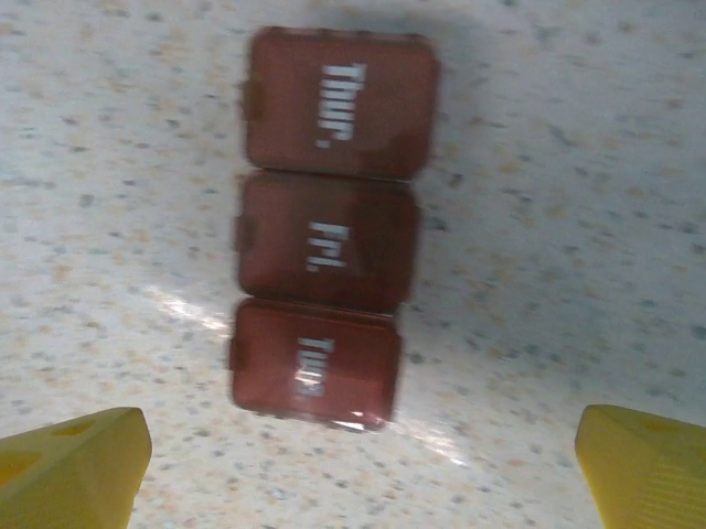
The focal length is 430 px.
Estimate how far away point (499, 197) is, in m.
0.11
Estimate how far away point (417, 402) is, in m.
0.12
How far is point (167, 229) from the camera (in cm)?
12.2
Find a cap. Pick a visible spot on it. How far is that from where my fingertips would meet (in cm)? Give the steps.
Where the fingertips would meet: pixel (361, 429), depth ≈ 9.3 cm
Cap: pixel (339, 101), depth ≈ 8.7 cm
Forward = object depth − fingertip depth = 8.7 − 9.3 = -0.6 cm
Right of the fingertips ≈ -0.5 cm
Down from the fingertips ≈ -6.9 cm
Total distance = √(forward² + right² + down²) = √((-0.6)² + (-0.5)² + (-6.9)²) = 6.9 cm
